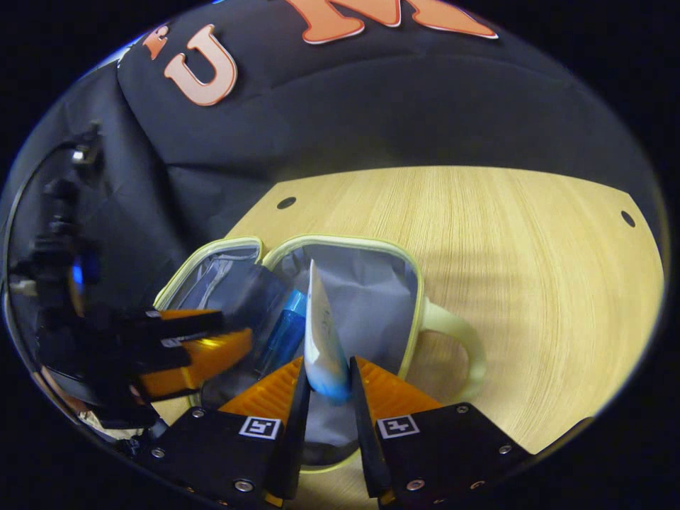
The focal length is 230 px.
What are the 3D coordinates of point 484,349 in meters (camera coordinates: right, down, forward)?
(0.150, 0.107, 0.175)

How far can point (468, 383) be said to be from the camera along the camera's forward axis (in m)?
0.156

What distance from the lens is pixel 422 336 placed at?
21.0 centimetres

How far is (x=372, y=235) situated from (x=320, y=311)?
0.775 feet

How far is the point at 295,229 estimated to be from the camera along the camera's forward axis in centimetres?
42.6

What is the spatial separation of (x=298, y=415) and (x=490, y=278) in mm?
256

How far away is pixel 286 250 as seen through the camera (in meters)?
0.277

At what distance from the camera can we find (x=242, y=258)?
12.84 inches

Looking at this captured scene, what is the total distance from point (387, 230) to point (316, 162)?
29.4cm

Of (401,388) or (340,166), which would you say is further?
(340,166)

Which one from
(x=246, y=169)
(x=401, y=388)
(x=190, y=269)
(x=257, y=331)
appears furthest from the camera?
(x=246, y=169)

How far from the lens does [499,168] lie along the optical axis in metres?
0.344

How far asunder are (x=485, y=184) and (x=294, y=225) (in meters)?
0.387

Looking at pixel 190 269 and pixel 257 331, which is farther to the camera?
pixel 190 269

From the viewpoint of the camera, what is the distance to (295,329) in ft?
0.779

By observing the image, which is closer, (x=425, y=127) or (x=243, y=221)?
(x=425, y=127)

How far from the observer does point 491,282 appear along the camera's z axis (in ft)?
0.727

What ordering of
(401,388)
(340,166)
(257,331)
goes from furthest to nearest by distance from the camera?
(340,166), (257,331), (401,388)

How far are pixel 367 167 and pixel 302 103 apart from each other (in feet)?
0.733

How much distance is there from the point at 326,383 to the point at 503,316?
0.203 meters

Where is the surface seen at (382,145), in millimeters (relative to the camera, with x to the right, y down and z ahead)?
(91, -259, 414)

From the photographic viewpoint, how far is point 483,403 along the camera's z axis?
5.28 inches

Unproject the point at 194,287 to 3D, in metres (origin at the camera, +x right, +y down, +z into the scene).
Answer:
(-0.245, 0.062, 0.319)
